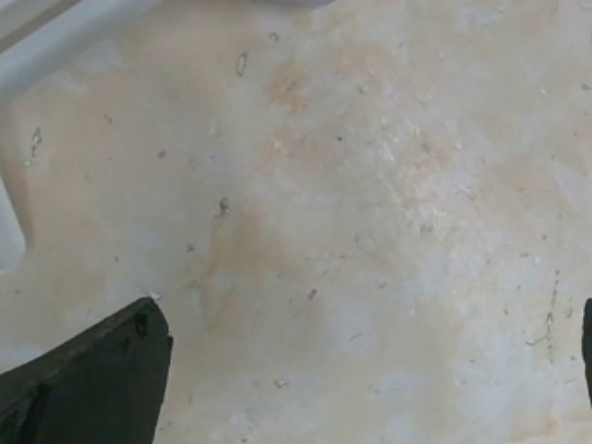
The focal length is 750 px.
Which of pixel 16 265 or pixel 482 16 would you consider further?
pixel 482 16

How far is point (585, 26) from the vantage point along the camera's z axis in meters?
0.247

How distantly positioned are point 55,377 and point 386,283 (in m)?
0.143

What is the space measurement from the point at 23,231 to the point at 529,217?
6.15 inches

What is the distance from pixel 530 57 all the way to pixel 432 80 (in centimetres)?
3.7

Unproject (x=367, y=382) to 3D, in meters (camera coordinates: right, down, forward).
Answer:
(0.023, 0.051, 0.234)

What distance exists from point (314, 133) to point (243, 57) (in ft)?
0.100

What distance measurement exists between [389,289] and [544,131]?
0.249 ft

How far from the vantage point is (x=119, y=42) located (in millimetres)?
215

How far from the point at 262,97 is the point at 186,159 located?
0.095 ft

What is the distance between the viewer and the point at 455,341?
0.240m

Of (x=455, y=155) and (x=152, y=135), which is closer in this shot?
(x=152, y=135)

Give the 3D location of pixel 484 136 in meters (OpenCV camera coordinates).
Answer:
(0.062, -0.028, 0.240)

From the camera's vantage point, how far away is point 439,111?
236mm

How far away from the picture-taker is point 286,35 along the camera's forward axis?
0.225 m

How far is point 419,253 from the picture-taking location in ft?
0.775

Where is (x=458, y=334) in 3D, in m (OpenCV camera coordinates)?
(0.054, 0.037, 0.240)

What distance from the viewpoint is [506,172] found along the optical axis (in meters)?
0.242

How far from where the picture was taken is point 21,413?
3.67 inches

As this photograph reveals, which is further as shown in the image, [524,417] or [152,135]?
[524,417]

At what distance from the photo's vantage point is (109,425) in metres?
0.119
